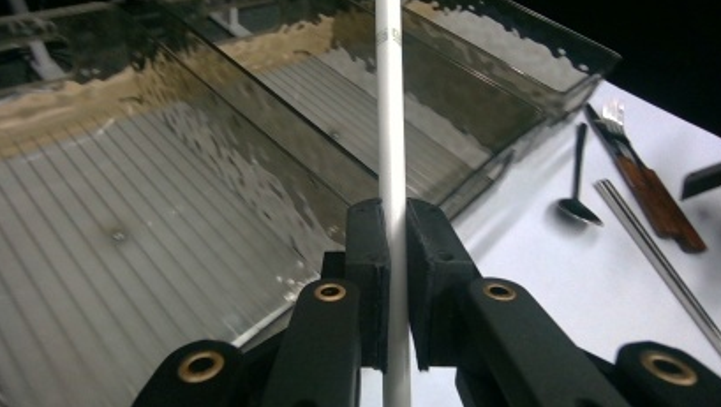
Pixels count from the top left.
[request] depth of the spot at (554, 207) relative to the spot at (74, 247), how much more
Answer in meters.
[reply] About 0.11 metres
[request] How far off is the spot at (247, 221) from whoever took this picture in meters?
[reply] About 0.26 metres
[request] The spot at (129, 332) and the spot at (175, 27): which is further from the camera?
[reply] The spot at (175, 27)
[request] Estimate the distance between the camera and the spot at (300, 189). Answer in meters.
[reply] About 0.21 metres
